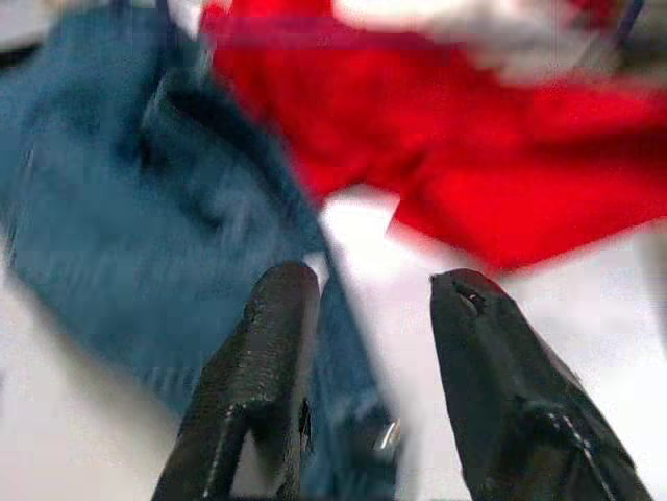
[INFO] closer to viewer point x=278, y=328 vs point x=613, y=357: point x=278, y=328
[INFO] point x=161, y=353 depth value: 199 millimeters
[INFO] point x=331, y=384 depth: 218 millimeters
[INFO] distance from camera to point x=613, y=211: 245 millimeters
